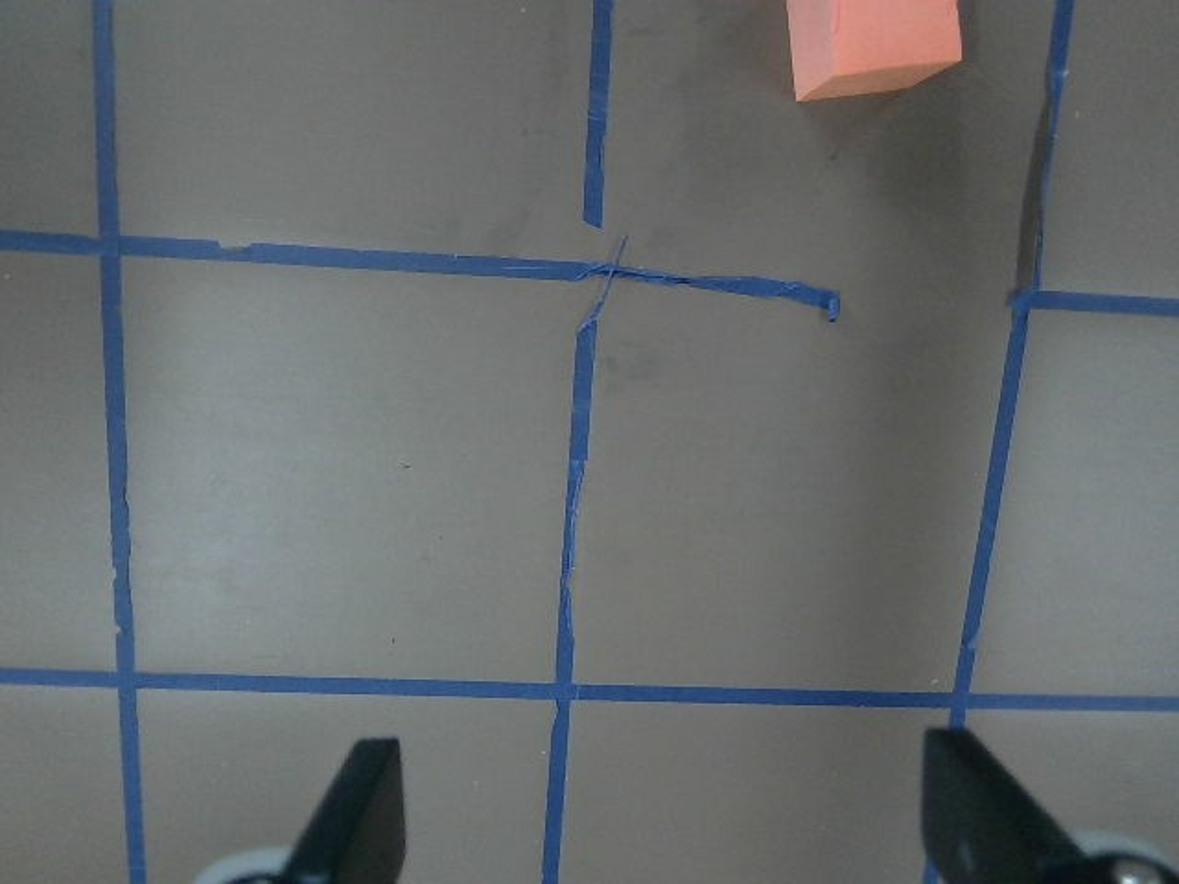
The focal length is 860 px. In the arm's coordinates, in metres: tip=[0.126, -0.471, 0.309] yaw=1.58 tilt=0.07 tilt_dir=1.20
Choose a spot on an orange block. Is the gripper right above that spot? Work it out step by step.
Orange block: pixel (853, 46)
Going straight down, the gripper lands at: (581, 475)
Gap right in the image ≈ 0.124 m
Gap up in the image ≈ 0.203 m
Image right, in the arm's axes = (cos(yaw), sin(yaw)) = (cos(1.58), sin(1.58)) = (-0.009, 1.000)
Image up, in the arm's axes = (-sin(yaw), cos(yaw)) = (-1.000, -0.009)
Move = gap right * image right + gap up * image up = 0.124 * (-0.009, 1.000) + 0.203 * (-1.000, -0.009) = (-0.204, 0.122) m
Target = tip + move = (0.126, -0.471) + (-0.204, 0.122) = (-0.078, -0.349) m
Length of the move = sqrt((-0.204)^2 + 0.122^2) = 0.238 m
Lined up (within 0.02 m)? 0.238 >= 0.02, so no
